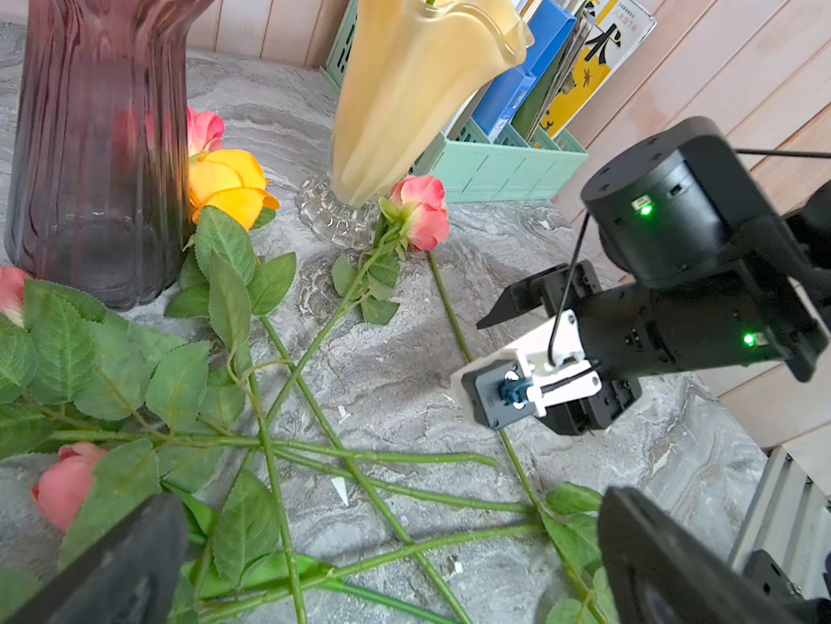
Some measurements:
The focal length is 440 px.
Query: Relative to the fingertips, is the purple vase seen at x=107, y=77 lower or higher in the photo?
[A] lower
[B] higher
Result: B
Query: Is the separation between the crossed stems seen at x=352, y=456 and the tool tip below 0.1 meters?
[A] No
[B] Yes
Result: A
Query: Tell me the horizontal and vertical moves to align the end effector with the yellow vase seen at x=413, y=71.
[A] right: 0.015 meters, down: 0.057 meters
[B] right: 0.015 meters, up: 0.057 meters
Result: B
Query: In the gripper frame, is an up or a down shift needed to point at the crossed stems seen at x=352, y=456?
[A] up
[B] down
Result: B
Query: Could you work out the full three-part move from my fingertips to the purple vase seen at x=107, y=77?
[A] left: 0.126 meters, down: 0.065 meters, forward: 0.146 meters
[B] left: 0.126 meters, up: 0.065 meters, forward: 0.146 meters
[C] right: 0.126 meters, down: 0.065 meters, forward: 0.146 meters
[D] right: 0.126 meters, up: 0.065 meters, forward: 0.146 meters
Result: B
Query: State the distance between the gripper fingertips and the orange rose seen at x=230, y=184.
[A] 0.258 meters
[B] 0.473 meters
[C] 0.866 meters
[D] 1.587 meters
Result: A
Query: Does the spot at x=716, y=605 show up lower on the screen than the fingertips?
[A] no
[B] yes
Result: B
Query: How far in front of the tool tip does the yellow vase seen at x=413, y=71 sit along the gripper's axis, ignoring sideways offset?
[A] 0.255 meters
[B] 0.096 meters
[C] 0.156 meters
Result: A
